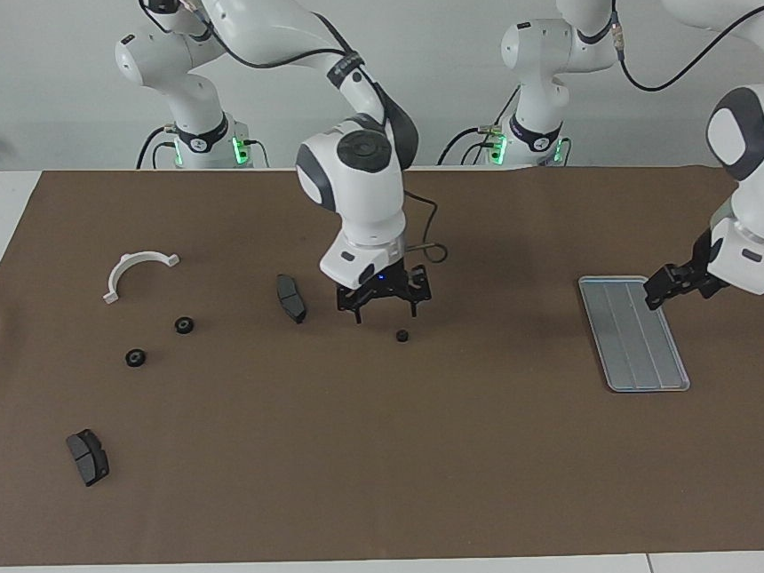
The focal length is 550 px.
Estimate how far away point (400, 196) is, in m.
0.703
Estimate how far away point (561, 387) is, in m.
0.941
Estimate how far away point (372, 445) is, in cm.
87.7
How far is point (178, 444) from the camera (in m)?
0.870
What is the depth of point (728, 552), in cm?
79.8
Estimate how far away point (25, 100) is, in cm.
177.5
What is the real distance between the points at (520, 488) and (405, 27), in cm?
134.6
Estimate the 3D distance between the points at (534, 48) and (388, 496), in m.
0.900
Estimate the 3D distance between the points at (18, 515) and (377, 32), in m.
1.475
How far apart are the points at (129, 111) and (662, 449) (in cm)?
181.1
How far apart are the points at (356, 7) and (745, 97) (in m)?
1.230
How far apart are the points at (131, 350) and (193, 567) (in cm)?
38.0
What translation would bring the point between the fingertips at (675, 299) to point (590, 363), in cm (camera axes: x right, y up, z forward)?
-6.8, -12.0, 15.0
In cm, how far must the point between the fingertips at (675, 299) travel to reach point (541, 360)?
24.6
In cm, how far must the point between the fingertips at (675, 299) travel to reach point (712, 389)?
24.9
